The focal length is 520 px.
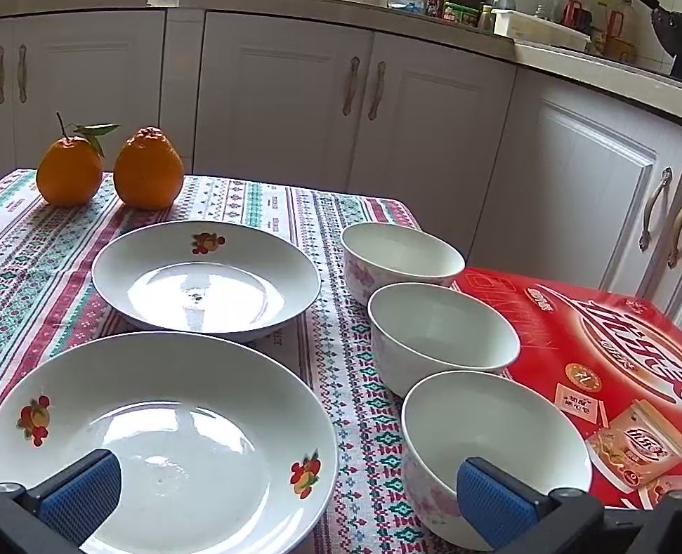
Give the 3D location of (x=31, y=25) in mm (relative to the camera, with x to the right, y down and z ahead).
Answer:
(-676, -599, 938)

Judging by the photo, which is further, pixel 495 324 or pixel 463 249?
pixel 463 249

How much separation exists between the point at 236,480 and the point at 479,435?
14.4 cm

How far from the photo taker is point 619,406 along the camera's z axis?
0.41 meters

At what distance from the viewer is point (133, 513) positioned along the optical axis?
8.74 inches

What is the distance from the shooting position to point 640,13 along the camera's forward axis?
4.201 feet

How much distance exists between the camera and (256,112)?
115.9cm

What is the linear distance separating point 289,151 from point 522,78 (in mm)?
601

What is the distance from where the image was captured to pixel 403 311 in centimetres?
38.7

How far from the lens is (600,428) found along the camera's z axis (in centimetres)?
38.3

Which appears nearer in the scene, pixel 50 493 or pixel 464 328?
pixel 50 493

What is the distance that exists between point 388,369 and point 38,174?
44.8 centimetres

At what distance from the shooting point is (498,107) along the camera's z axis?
123.4cm

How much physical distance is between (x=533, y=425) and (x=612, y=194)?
2.369ft

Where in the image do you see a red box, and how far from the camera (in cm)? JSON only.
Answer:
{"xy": [653, 390], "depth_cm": 44.8}

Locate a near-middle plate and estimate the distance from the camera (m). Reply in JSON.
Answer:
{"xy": [168, 453], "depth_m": 0.262}

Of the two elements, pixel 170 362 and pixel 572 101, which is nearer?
pixel 170 362

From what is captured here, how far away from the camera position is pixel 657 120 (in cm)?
72.5

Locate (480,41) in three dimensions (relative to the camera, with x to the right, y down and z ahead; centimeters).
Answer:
(33.3, -55.9, 111.6)
